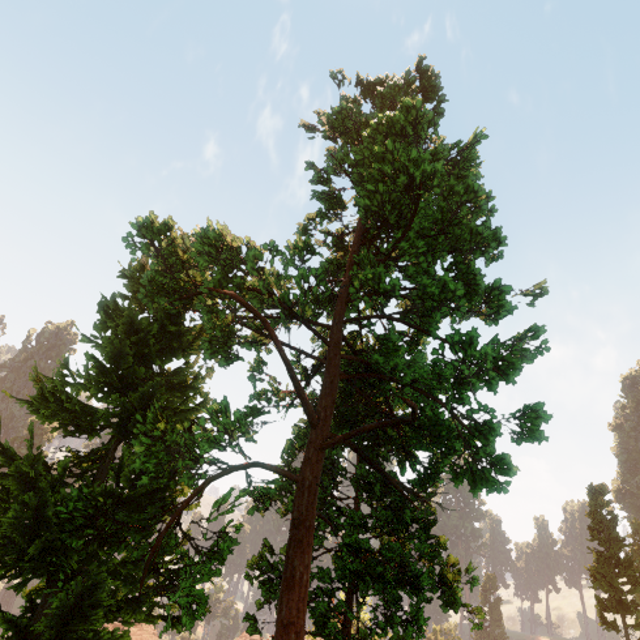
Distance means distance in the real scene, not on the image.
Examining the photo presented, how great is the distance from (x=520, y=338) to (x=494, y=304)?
1.49 meters

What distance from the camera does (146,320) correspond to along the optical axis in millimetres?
18287

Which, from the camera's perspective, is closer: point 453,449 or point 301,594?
point 301,594

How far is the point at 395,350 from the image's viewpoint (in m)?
17.6

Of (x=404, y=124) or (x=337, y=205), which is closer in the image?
(x=404, y=124)

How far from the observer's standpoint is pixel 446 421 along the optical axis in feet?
55.0

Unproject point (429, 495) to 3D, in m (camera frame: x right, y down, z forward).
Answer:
(5.39, 8.61, 20.05)

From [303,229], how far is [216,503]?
15.8 m

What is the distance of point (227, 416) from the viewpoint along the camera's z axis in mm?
13537

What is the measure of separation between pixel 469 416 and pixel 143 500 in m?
12.6

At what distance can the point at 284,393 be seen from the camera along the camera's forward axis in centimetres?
2300

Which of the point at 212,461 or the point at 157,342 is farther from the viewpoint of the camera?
the point at 157,342

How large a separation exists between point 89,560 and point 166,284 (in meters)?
10.3

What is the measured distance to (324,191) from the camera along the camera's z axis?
2228cm

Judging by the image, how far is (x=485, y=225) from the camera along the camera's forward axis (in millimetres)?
17286

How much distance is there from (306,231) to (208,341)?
981cm

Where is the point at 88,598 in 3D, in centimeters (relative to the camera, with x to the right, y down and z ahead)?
(-680, 823, 1245)

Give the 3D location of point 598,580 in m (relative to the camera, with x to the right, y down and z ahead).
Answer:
(25.83, 24.06, 36.88)

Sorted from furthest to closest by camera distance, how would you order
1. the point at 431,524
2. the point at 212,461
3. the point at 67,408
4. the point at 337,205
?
the point at 337,205 → the point at 431,524 → the point at 67,408 → the point at 212,461

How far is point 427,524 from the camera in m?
19.9

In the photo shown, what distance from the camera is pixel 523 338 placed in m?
14.3

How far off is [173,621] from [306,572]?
6.67 meters

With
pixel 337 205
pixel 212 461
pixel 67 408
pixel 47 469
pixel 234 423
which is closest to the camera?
pixel 234 423
